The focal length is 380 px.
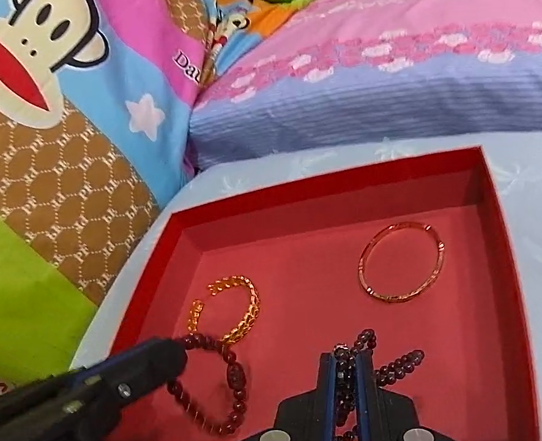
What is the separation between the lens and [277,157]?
39.4 centimetres

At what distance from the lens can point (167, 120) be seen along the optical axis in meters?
0.47

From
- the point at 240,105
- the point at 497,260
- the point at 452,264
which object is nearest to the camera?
the point at 497,260

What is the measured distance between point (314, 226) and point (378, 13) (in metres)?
0.44

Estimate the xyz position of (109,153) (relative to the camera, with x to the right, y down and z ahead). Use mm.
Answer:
(-182, -78, 395)

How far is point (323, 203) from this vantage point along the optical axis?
264mm

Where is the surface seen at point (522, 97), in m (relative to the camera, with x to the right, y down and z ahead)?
(0.217, -0.120, 0.276)

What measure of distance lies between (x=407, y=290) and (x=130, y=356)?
0.16 metres

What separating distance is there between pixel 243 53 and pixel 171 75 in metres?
0.17

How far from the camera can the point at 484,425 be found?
136mm

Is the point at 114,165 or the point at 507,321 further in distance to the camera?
the point at 114,165

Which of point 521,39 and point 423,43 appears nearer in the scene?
point 521,39

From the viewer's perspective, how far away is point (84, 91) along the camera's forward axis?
1.251 ft

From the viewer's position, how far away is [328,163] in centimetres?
34.3

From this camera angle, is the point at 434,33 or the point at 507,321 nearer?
the point at 507,321

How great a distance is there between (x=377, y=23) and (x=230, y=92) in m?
0.23

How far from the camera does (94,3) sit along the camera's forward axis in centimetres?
39.4

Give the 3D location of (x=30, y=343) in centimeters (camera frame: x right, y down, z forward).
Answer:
(-24.9, 10.9, 31.1)

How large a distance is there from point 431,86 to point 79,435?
36.4 centimetres

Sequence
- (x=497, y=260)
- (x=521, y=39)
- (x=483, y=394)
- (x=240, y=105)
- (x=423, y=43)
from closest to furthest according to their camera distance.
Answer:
(x=483, y=394)
(x=497, y=260)
(x=521, y=39)
(x=423, y=43)
(x=240, y=105)

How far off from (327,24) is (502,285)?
544mm

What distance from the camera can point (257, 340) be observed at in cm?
23.8

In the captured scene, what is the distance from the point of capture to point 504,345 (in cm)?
15.5
